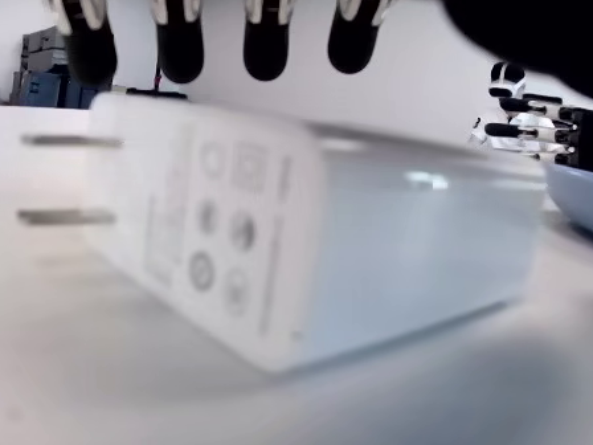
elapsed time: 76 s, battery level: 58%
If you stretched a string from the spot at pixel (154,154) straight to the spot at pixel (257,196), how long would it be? Roughly 2.5 cm
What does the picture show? A white plug-in charger with two metal prongs lies on a white surface, with black-tipped robot fingers above it and another robotic hand in the background.
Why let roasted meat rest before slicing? Resting helps the meat keep more of its juices when it is cut.
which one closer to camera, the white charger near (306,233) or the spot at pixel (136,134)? The white charger near (306,233)
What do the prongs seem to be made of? Metal
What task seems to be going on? A robot hand seems to be reaching to pick up a charger.
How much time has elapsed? 76 seconds
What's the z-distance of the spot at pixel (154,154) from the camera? Roughly 8.5 cm
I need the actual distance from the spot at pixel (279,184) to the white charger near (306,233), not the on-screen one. Roughly 0.7 cm
